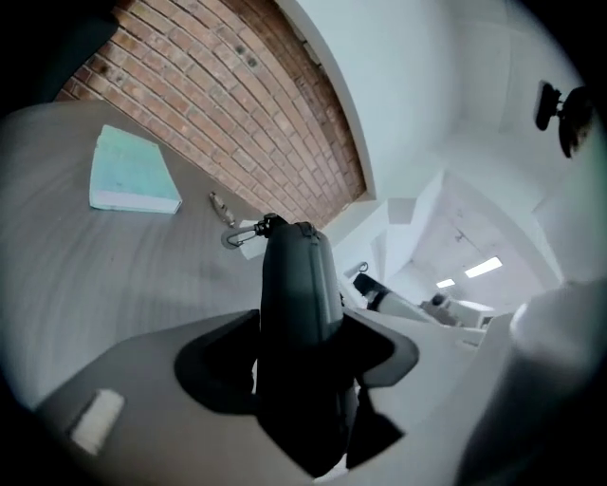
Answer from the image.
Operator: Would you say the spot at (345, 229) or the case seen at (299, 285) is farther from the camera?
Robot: The farther one is the spot at (345, 229).
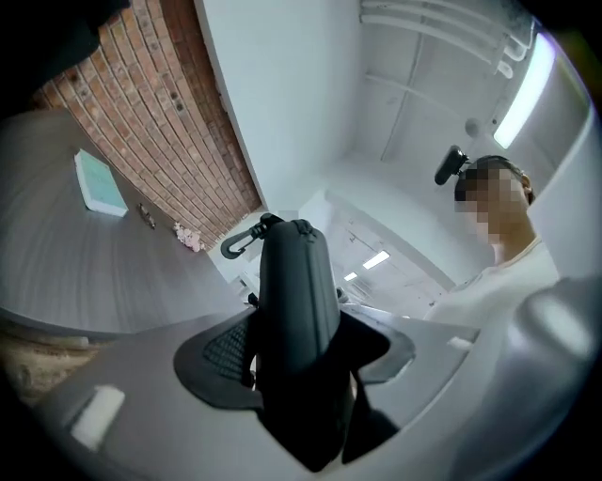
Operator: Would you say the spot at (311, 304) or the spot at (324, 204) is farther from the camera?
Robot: The farther one is the spot at (324, 204).
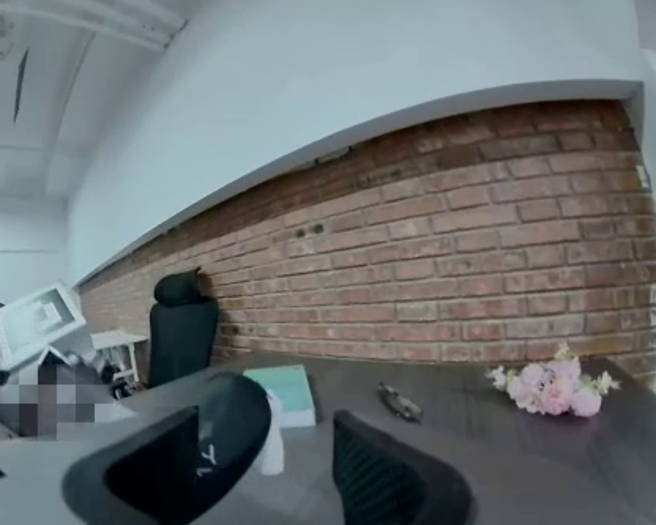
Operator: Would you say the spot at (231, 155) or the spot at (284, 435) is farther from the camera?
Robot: The farther one is the spot at (231, 155).
